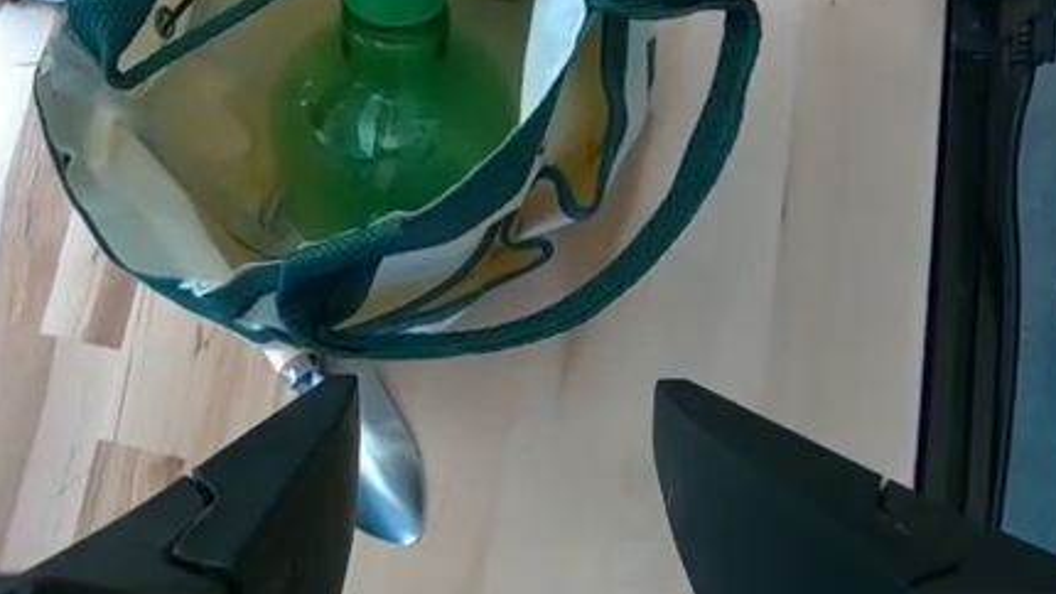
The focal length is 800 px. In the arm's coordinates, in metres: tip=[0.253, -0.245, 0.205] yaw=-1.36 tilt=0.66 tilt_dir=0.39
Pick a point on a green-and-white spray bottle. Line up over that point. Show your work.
Green-and-white spray bottle: pixel (391, 116)
Where the gripper would land: (530, 482)
Error right in the image ~ -0.038 m
Error up in the image ~ 0.110 m
Image right, in the arm's axes = (cos(yaw), sin(yaw)) = (cos(-1.36), sin(-1.36)) = (0.209, -0.978)
Image up, in the arm's axes = (-sin(yaw), cos(yaw)) = (0.978, 0.209)
Move = error right * image right + error up * image up = -0.038 * (0.209, -0.978) + 0.110 * (0.978, 0.209) = (0.100, 0.060) m
New position = tip + move = (0.253, -0.245) + (0.100, 0.060) = (0.353, -0.185) m
Length of the move = sqrt(0.100**2 + 0.060**2) = 0.117 m
Already lined up (within 0.02 m)? 0.117 >= 0.02, so no
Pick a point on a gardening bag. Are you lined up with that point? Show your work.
Gardening bag: pixel (190, 25)
Where the gripper would land: (530, 482)
Error right in the image ~ -0.090 m
Error up in the image ~ 0.125 m
Image right, in the arm's axes = (cos(yaw), sin(yaw)) = (cos(-1.36), sin(-1.36)) = (0.209, -0.978)
Image up, in the arm's axes = (-sin(yaw), cos(yaw)) = (0.978, 0.209)
Move = error right * image right + error up * image up = -0.090 * (0.209, -0.978) + 0.125 * (0.978, 0.209) = (0.103, 0.114) m
New position = tip + move = (0.253, -0.245) + (0.103, 0.114) = (0.356, -0.131) m
Length of the move = sqrt(0.103**2 + 0.114**2) = 0.154 m
Lined up (within 0.02 m)? 0.154 >= 0.02, so no
